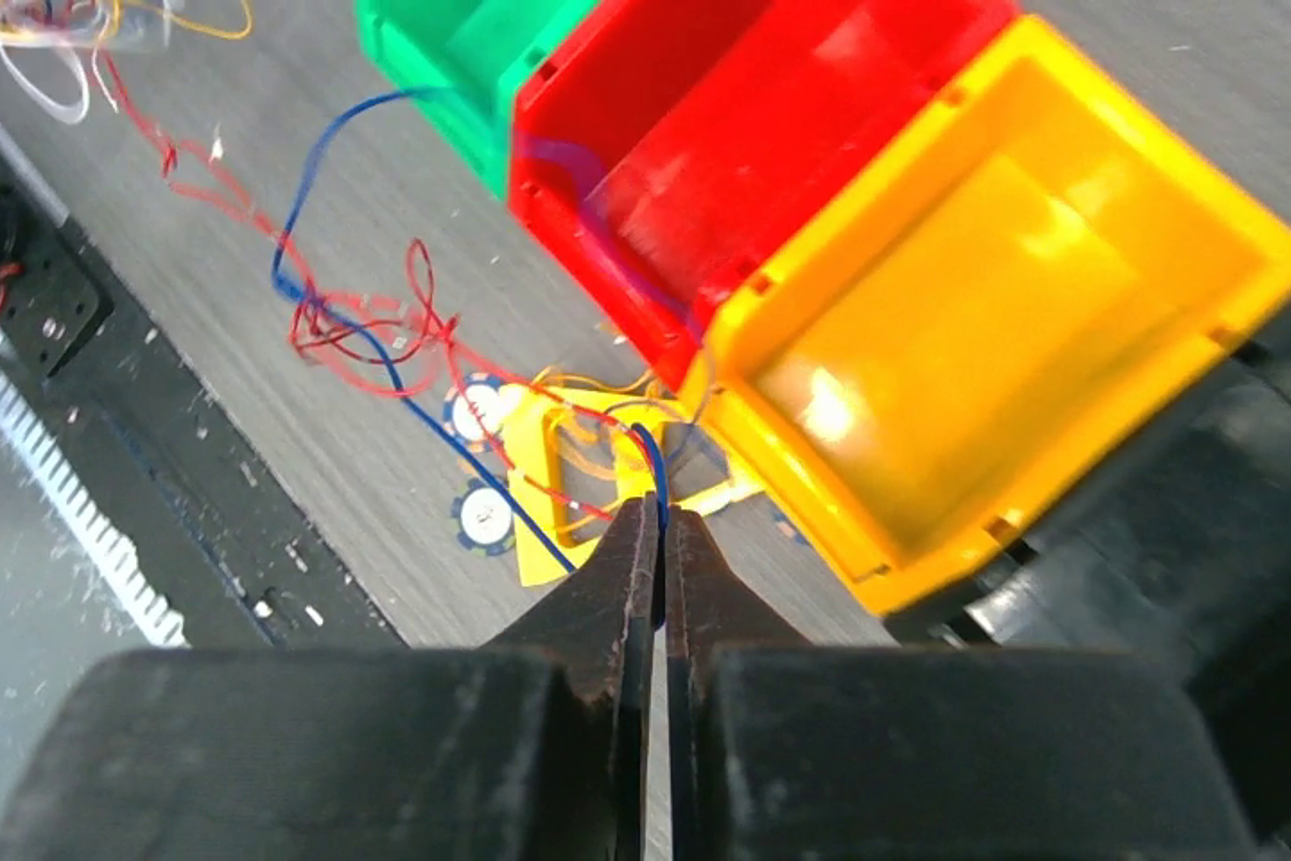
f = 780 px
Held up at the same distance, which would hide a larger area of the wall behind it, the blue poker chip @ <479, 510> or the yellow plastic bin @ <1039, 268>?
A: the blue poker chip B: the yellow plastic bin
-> B
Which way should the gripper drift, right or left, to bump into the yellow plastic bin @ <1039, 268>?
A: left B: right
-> B
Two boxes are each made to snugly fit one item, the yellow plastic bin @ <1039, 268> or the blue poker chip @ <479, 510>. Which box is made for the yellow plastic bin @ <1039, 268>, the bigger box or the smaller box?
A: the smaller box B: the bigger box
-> B
